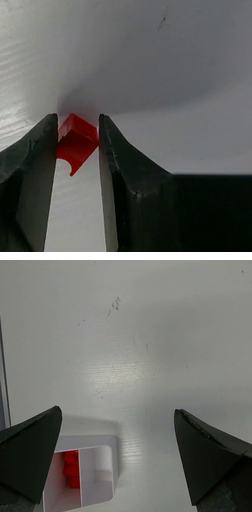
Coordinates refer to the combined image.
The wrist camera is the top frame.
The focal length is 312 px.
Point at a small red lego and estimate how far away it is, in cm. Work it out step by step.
Pixel: (77, 139)
Endpoints: (60, 158), (89, 123)
Size in pixels = √((89 − 60)² + (158 − 123)²) = 45 px
True size ≈ 2.2 cm
Depth = focal length × true size / size in pixels = 312 × 2.2 / 45 = 15.3 cm
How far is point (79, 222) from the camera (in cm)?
18.1
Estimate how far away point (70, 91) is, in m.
0.15
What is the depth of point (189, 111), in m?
0.16
